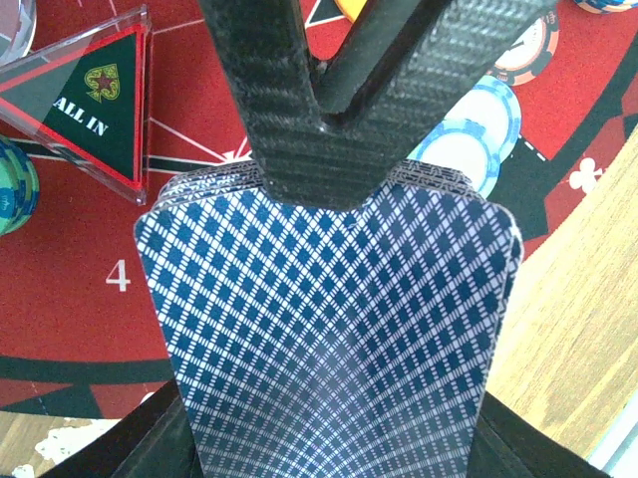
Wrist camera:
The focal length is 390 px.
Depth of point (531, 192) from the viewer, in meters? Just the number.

0.171

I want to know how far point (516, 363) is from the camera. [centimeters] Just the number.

18.8

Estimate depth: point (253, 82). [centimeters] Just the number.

4.3

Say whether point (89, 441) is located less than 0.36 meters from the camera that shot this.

Yep.

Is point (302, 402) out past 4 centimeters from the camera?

Yep.

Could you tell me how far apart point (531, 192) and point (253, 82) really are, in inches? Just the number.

6.4

